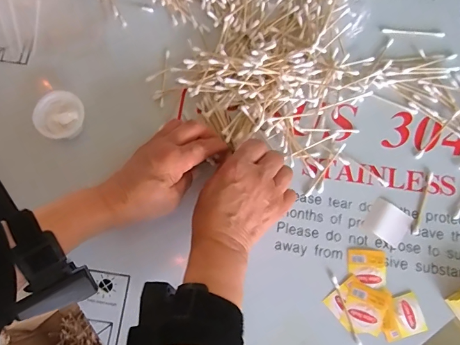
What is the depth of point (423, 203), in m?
0.399
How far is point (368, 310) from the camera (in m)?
0.377
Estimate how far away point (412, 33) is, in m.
0.443
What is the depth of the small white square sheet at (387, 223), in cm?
39.9
